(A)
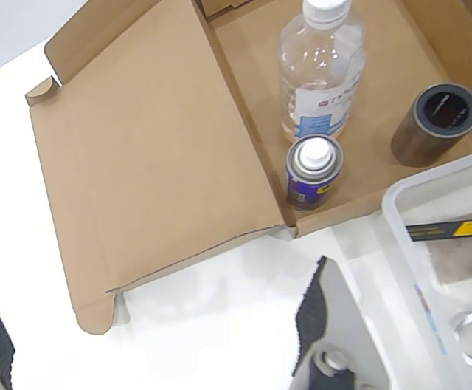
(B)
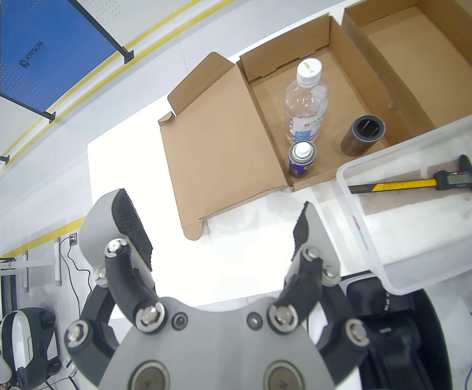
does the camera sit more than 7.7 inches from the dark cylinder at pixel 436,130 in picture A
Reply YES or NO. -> YES.
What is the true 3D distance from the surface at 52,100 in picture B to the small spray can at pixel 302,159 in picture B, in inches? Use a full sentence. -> The surface at 52,100 in picture B and the small spray can at pixel 302,159 in picture B are 128.8 inches apart.
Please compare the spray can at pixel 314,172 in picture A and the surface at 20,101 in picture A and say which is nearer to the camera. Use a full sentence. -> The spray can at pixel 314,172 in picture A and the surface at 20,101 in picture A differ in depth, and the closer of them is the spray can at pixel 314,172 in picture A.
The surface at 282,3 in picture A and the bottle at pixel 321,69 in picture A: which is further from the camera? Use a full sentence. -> Between the bottle at pixel 321,69 in picture A and the surface at 282,3 in picture A, the one that lies farther from the camera is the surface at 282,3 in picture A.
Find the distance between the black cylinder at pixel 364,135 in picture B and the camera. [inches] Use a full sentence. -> The black cylinder at pixel 364,135 in picture B lies at roughly 12.1 inches from the camera.
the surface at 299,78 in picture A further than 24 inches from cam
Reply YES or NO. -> NO.
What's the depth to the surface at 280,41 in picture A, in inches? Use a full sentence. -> The surface at 280,41 in picture A has a depth from the camera of 12.2 inches.
